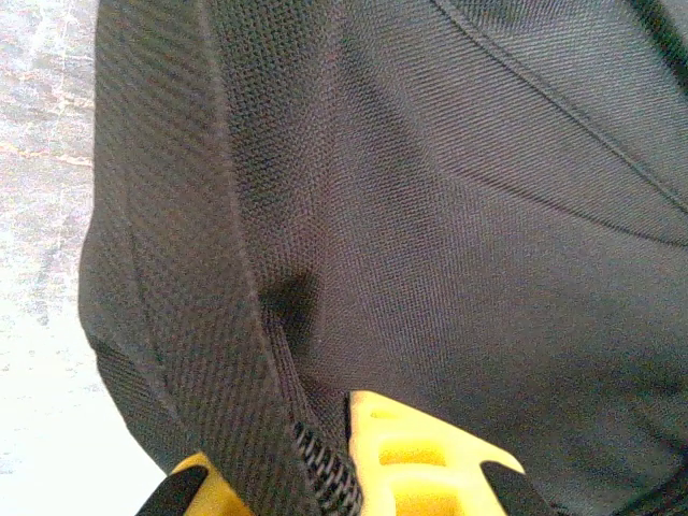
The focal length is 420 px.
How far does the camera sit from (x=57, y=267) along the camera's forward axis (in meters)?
0.19

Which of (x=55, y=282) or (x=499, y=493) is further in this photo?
(x=55, y=282)

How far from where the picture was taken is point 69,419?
185 mm

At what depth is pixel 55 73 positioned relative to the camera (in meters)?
0.19

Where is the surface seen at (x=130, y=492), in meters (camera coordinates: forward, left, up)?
(0.192, 0.095, -0.107)

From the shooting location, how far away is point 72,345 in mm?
188

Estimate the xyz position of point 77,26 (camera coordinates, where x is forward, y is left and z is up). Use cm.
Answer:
(19.6, 12.2, 10.9)

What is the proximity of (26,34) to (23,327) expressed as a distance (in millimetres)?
131

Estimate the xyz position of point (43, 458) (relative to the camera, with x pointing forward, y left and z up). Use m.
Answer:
(0.182, 0.128, -0.087)

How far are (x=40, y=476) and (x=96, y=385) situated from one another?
4.2 cm

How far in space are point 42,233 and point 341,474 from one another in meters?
0.19

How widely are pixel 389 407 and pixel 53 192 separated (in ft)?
0.61

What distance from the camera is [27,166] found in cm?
18.6

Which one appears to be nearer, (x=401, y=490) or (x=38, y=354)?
(x=401, y=490)

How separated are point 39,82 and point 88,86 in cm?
2.0

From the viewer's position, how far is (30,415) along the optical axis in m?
0.18

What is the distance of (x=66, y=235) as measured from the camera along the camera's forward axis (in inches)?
7.45

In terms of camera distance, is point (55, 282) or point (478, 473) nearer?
point (478, 473)

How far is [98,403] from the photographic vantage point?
190 millimetres

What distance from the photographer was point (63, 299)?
0.615 ft
